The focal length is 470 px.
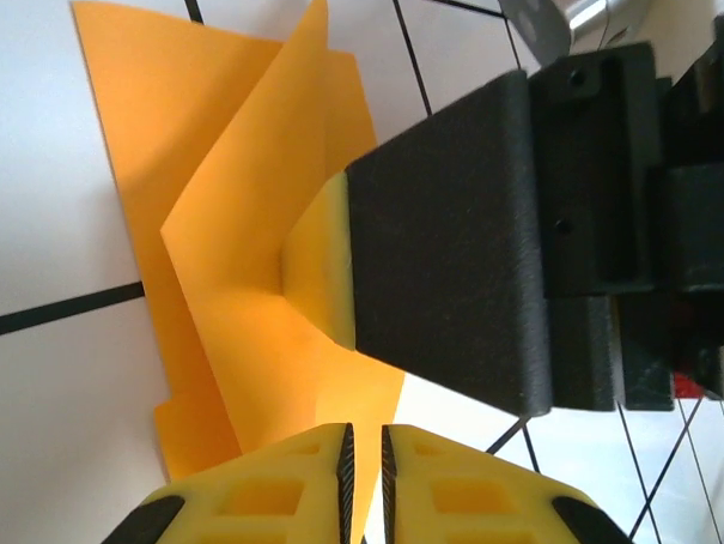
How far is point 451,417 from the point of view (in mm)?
181

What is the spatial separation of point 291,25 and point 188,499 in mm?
152

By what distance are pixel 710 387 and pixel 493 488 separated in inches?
1.53

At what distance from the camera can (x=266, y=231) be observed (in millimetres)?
140

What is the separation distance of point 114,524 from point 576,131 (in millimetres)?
122

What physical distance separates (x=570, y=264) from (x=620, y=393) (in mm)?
25

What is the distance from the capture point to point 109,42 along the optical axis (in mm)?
120

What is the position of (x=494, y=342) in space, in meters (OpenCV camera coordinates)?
(0.022, 0.012, 0.080)

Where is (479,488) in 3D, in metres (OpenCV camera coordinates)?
(0.018, 0.033, 0.072)

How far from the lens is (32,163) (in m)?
0.105

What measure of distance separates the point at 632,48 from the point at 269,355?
4.27 inches

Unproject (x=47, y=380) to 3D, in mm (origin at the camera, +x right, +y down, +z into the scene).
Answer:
(-67, 23, 99)

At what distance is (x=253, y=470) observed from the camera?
7.2cm

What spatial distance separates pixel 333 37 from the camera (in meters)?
0.175

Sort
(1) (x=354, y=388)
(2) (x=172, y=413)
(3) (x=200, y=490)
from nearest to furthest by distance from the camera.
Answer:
(3) (x=200, y=490), (2) (x=172, y=413), (1) (x=354, y=388)

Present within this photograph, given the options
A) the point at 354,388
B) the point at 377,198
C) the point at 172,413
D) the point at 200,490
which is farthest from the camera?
the point at 354,388

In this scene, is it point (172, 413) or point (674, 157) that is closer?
point (674, 157)

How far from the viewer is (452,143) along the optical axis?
0.267ft

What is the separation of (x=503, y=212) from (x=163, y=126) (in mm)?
95

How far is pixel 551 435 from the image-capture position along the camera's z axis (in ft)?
0.737

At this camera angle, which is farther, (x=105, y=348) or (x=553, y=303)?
(x=105, y=348)

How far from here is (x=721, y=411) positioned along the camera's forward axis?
0.414 m

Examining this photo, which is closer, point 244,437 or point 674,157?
point 674,157
